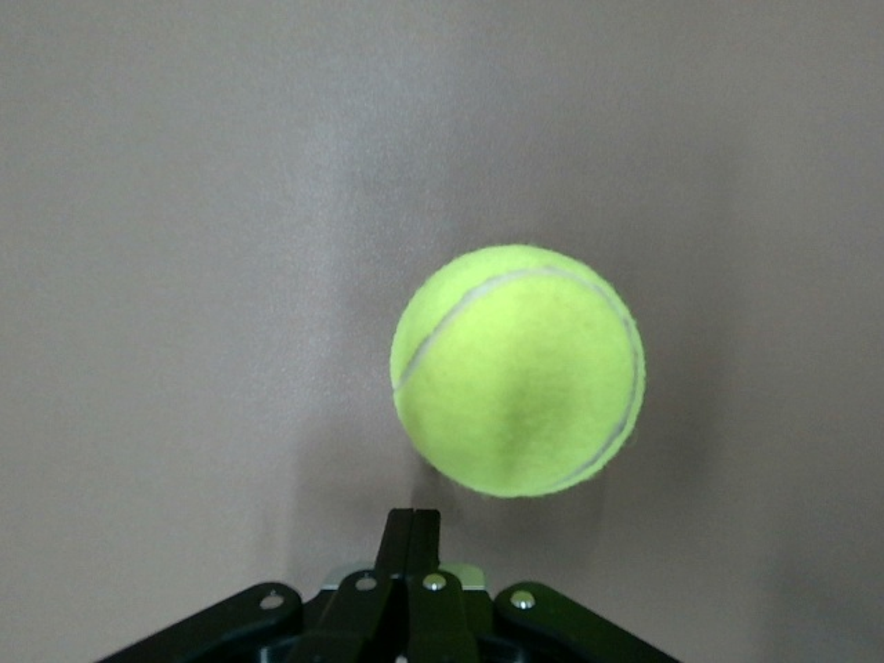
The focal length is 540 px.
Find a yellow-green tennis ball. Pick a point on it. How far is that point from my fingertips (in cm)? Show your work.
Where the fingertips would meet: at (412, 539), depth ≈ 16.4 cm
Yellow-green tennis ball: at (517, 358), depth ≈ 12.7 cm
Forward = object depth - fingertip depth = 12.7 - 16.4 = -3.7 cm
Right of the fingertips ≈ 2.7 cm
Down from the fingertips ≈ -5.7 cm
Distance = √(forward² + right² + down²) = √((-3.7)² + 2.7² + (-5.7)²) = 7.3 cm
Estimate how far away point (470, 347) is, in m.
0.127
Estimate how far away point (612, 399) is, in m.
0.132
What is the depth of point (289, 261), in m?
0.167
